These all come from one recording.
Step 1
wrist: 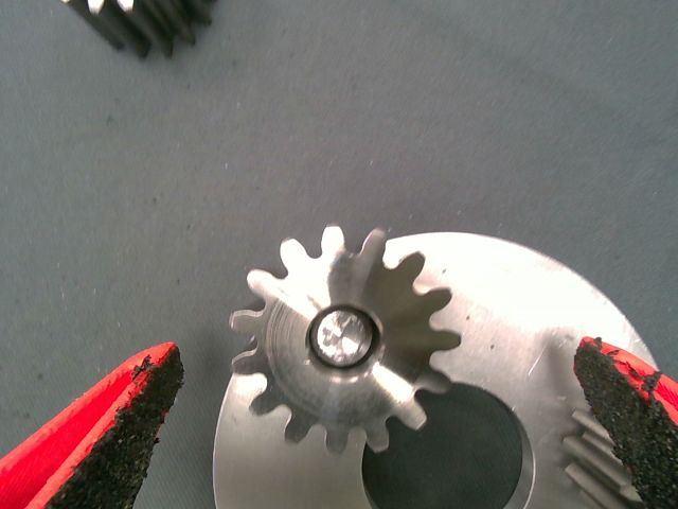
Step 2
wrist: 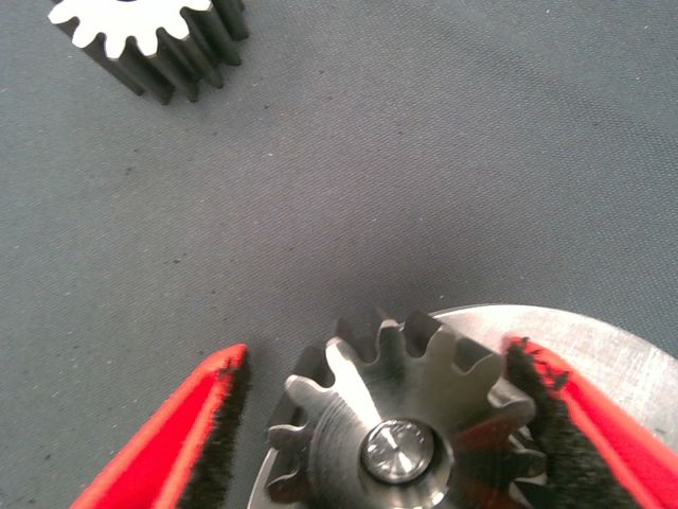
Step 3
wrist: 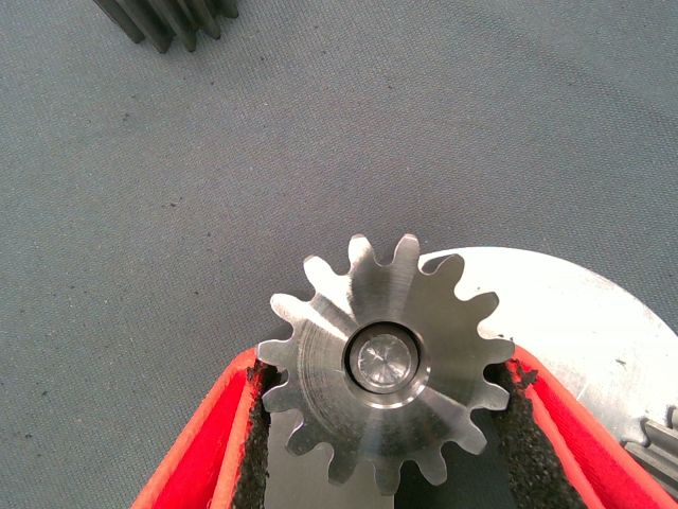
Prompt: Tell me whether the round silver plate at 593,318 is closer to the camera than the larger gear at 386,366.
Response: Nope.

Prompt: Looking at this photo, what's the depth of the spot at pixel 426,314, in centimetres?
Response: 7.8 cm, roughly.

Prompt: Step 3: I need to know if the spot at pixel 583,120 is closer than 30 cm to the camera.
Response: Yep.

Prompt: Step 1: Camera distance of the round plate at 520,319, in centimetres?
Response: Maybe 11.8 cm.

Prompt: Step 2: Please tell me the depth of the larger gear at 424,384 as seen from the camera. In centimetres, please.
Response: 7.2 cm from the camera.

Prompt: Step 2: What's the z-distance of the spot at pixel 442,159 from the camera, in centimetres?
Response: The spot at pixel 442,159 sits about 11.1 cm away.

